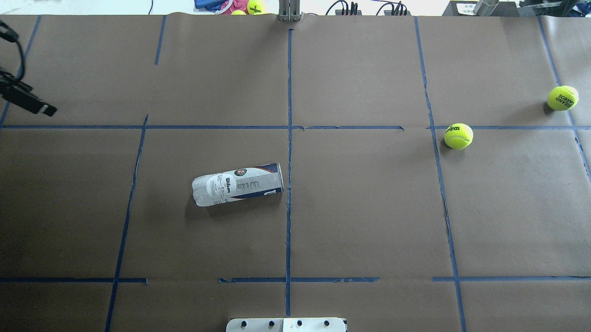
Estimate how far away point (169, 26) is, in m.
1.01
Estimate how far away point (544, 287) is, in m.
0.76
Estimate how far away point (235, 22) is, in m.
1.03
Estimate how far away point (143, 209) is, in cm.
81.3
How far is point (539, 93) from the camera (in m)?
0.94
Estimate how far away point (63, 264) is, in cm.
76.1
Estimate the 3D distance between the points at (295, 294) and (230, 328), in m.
0.16
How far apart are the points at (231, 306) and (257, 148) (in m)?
0.40
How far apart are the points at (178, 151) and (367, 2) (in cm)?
88.2
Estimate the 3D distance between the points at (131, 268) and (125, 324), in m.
0.12
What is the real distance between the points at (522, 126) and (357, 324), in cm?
70.2
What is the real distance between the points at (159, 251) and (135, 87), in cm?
48.5
